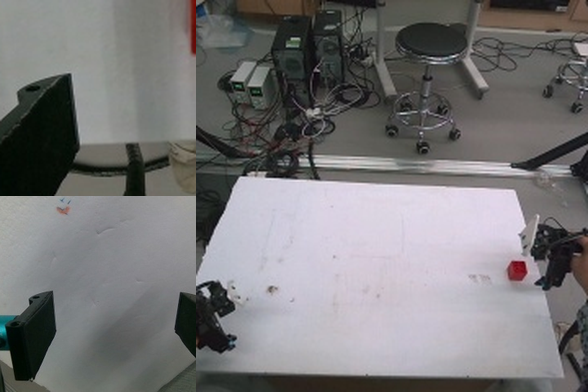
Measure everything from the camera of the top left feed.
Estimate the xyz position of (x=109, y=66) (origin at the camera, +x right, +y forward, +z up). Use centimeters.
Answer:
(0.5, 15.4, 1.4)

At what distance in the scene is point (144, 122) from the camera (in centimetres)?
15.8

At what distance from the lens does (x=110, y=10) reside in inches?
5.75

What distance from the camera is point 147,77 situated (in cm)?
15.2

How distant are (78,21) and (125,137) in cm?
5.6

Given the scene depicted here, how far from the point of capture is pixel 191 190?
2.103ft

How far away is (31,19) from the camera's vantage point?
15.4cm

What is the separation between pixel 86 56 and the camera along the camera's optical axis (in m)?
0.154

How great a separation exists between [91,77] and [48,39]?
2.4 cm

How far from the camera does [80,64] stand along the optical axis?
6.14 inches

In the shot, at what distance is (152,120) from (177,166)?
50.3 cm

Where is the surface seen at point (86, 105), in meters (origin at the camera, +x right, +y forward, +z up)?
(-0.004, 0.161, -0.003)

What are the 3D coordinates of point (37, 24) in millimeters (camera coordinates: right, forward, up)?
(-24, 154, 31)

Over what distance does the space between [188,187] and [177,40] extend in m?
0.550

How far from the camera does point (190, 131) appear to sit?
6.13 inches

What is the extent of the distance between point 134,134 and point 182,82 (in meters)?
0.033

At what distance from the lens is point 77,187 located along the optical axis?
2.569 ft
